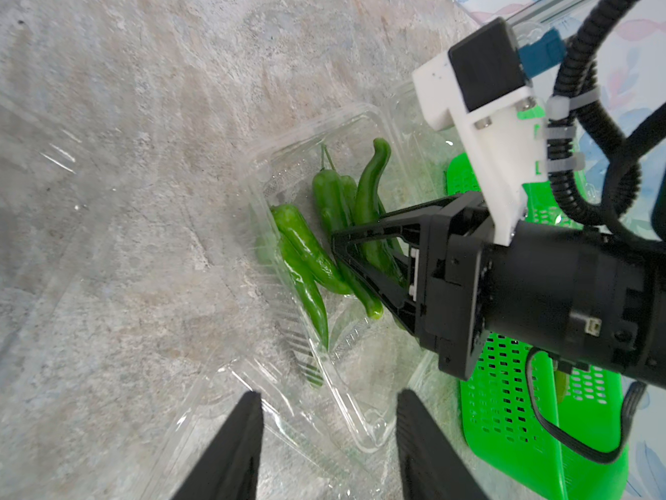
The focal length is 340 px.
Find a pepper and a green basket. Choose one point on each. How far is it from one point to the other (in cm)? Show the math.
Pepper: pixel (293, 225), depth ≈ 21.1 cm
Green basket: pixel (506, 436), depth ≈ 29.4 cm
Offset in the image plane ≈ 25.0 cm
Depth offset = 29.4 - 21.1 = 8.3 cm
Distance = sqrt(offset in the image plane^2 + depth offset^2) = sqrt(25.0^2 + 8.3^2) = 26.3 cm
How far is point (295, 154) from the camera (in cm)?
25.5
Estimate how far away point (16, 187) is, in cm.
14.6
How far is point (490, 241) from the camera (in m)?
0.156
